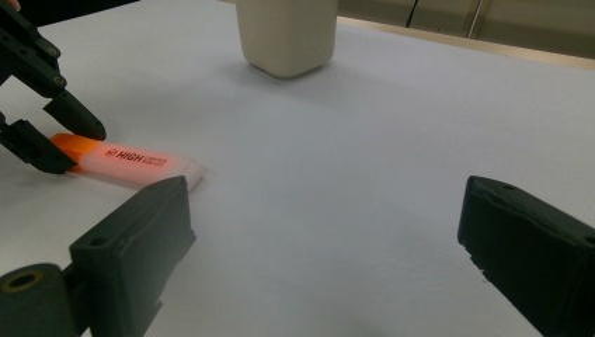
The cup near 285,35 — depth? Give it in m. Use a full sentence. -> The range from the camera to the cup near 285,35 is 0.274 metres.
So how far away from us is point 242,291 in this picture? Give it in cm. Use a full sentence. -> The distance between the lens and point 242,291 is 15.1 centimetres.
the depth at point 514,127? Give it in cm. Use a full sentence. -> Looking through the camera, point 514,127 is about 24.7 centimetres away.
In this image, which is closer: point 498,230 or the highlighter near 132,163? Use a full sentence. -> Depth-wise, of point 498,230 and the highlighter near 132,163, the nearer is point 498,230.
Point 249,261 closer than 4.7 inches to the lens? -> no
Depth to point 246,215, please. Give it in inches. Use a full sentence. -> Measured from the camera, point 246,215 is 7.3 inches away.
